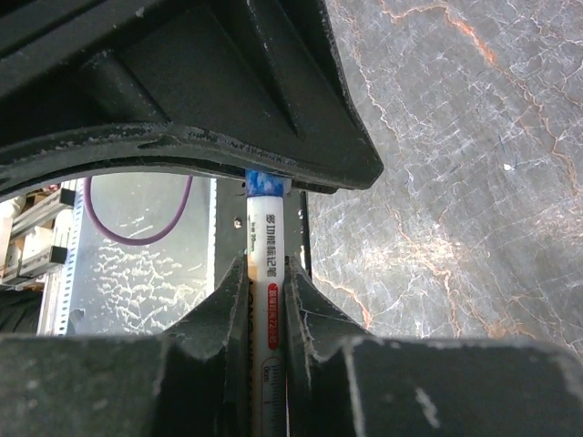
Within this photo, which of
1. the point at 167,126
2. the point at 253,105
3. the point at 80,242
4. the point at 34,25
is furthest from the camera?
the point at 80,242

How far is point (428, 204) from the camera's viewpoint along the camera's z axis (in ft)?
0.95

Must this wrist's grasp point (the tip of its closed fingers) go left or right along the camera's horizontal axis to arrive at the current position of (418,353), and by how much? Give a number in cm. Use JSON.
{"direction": "right", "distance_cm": 1.9}

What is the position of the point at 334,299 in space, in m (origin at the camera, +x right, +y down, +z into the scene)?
(0.034, 0.066, 0.319)

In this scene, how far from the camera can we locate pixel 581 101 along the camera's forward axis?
9.69 inches

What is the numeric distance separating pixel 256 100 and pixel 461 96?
9.42 inches

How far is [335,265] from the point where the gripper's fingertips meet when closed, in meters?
0.18

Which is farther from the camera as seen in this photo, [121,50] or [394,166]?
[394,166]

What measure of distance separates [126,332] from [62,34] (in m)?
0.49

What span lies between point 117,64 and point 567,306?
255 millimetres

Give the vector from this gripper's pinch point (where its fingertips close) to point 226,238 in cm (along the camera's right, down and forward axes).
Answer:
(-6.0, 0.4, 26.3)

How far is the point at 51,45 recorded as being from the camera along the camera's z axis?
2.56 inches

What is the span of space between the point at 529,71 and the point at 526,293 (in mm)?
147

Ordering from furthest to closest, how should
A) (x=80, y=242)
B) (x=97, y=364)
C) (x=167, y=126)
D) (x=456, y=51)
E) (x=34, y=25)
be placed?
(x=80, y=242)
(x=456, y=51)
(x=167, y=126)
(x=34, y=25)
(x=97, y=364)

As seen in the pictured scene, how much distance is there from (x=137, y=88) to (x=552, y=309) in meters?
0.25

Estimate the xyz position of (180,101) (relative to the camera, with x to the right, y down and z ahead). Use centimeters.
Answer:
(-2.6, -2.7, 8.9)

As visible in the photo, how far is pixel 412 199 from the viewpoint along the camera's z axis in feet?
0.98

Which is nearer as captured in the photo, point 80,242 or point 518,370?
point 518,370

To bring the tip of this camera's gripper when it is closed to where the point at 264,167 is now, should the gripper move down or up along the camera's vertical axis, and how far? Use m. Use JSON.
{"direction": "up", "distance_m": 0.031}

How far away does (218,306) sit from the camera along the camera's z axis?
3.66 inches

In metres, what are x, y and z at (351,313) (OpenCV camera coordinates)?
(0.046, 0.074, 0.308)

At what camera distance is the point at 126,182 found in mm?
585

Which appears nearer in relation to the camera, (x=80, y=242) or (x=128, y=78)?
(x=128, y=78)

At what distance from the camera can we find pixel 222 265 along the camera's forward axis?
407 millimetres

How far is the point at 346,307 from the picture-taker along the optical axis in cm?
31.2

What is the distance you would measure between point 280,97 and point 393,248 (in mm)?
216

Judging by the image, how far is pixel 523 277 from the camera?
0.24 meters
